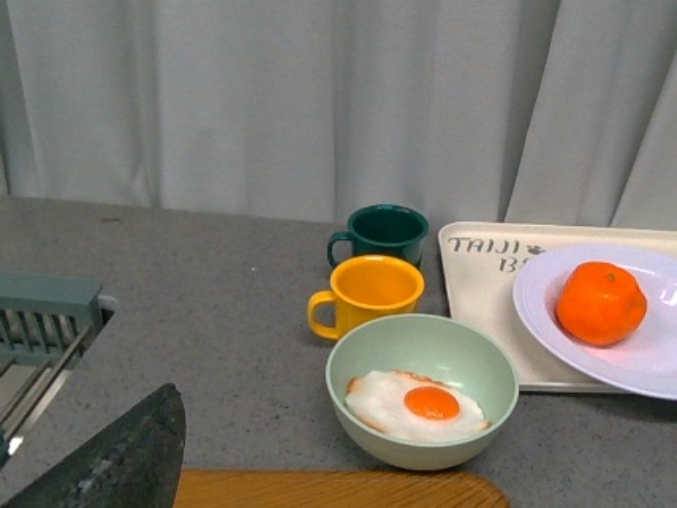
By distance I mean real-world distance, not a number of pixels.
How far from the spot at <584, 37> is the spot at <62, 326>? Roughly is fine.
567 millimetres
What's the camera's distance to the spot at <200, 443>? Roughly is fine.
447 millimetres
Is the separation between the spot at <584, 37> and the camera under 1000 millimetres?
yes
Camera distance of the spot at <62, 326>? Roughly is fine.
618 millimetres
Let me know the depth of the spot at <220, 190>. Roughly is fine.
744 millimetres
